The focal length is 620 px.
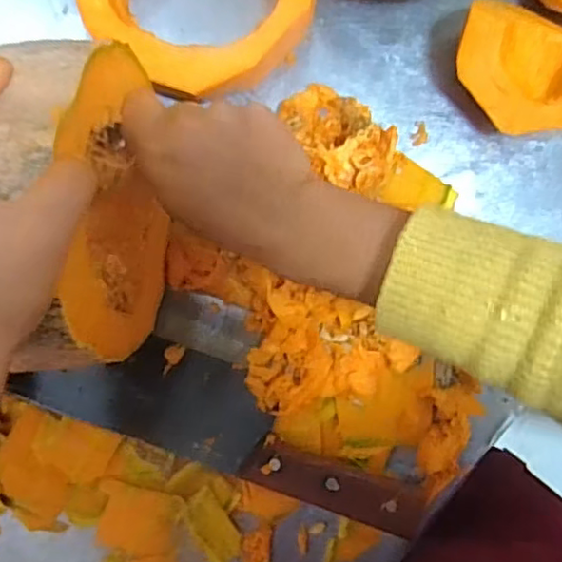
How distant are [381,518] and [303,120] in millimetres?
264

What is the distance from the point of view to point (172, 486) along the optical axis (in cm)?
42.1

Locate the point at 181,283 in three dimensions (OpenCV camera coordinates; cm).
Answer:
(-6.5, 0.1, 42.1)

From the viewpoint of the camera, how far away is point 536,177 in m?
0.438

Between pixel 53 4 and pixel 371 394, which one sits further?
pixel 53 4

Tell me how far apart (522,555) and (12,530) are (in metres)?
0.343

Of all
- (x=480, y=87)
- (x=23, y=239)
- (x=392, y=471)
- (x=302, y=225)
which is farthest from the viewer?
(x=392, y=471)

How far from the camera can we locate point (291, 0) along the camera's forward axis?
38.3 centimetres

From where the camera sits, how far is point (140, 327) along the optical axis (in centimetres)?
37.6

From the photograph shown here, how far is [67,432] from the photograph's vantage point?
1.385 feet

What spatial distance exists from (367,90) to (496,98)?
0.312ft

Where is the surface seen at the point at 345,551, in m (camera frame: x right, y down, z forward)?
(0.045, 0.185, 0.435)

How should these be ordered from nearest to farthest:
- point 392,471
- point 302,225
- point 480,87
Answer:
1. point 302,225
2. point 480,87
3. point 392,471

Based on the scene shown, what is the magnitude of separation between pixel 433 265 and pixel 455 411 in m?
0.192

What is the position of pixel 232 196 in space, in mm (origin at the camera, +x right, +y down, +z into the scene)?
(-24, -43, 318)

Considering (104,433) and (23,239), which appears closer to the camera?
(23,239)

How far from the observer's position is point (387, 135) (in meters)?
0.401

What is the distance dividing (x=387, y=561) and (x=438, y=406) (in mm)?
117

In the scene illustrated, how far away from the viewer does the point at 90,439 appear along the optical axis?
0.422 m

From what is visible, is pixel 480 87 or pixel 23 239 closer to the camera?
pixel 23 239

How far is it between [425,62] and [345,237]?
0.695 feet

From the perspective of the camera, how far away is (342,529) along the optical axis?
0.433m

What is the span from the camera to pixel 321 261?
301 mm
